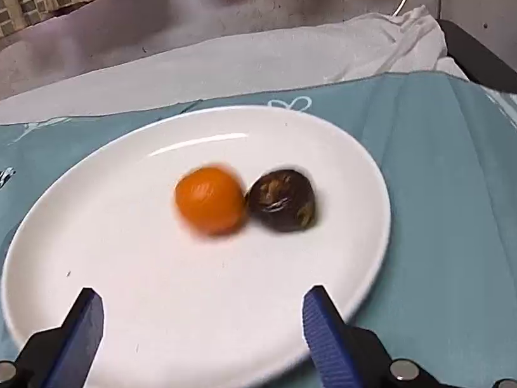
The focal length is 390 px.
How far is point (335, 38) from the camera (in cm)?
46.0
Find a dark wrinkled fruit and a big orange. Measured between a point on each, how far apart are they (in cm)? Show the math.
Dark wrinkled fruit: at (279, 200), depth ≈ 23.4 cm
Big orange: at (209, 194), depth ≈ 24.0 cm
Gap in the image plane ≈ 4.3 cm
Depth gap = 24.0 − 23.4 = 0.6 cm
Distance = √(gap in the image plane² + depth gap²) = √(4.3² + 0.6²) = 4.3 cm
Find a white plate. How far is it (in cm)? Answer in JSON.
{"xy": [202, 317], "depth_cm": 21.2}
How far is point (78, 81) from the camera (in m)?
0.618
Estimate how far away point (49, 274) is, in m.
0.263
